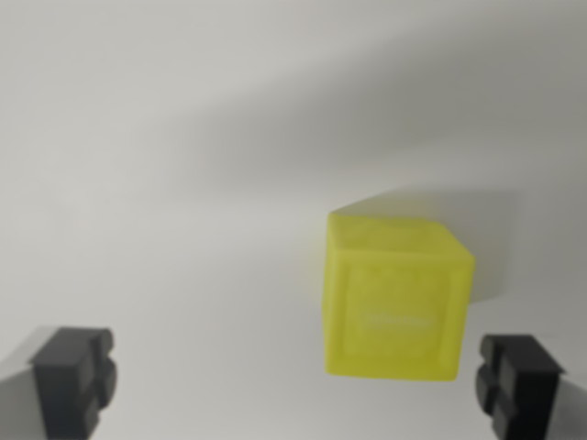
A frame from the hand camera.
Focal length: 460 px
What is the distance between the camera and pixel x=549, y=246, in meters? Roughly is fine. Approximately 0.23m.
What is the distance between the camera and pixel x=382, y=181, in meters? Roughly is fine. Approximately 0.22m.
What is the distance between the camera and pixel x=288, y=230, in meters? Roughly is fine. Approximately 0.23m.
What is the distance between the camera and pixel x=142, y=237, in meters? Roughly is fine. Approximately 0.23m.
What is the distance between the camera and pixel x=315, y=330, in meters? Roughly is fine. Approximately 0.25m.
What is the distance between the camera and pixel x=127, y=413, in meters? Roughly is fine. Approximately 0.26m.
